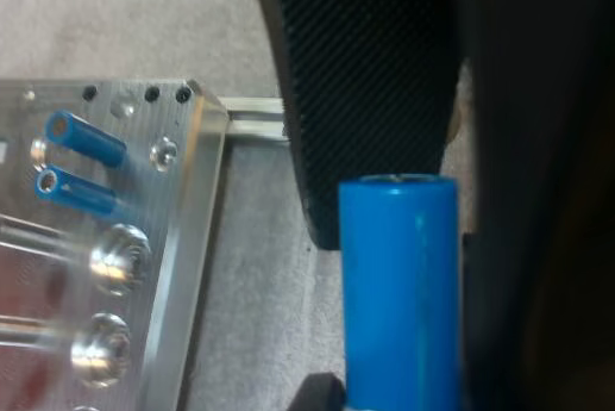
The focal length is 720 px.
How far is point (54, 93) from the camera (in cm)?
46.7
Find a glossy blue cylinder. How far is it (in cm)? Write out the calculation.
Location: (57, 186)
Edges: (36, 178), (115, 204)
Span in pixels = sqrt((115 - 36)**2 + (204 - 178)**2) = 83 px
Physical span ~ 4.8 cm
Depth = focal length * physical span / span in pixels = 720 * 4.8 / 83 = 41.6 cm
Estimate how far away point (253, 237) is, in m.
0.464
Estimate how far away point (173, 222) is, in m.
0.421
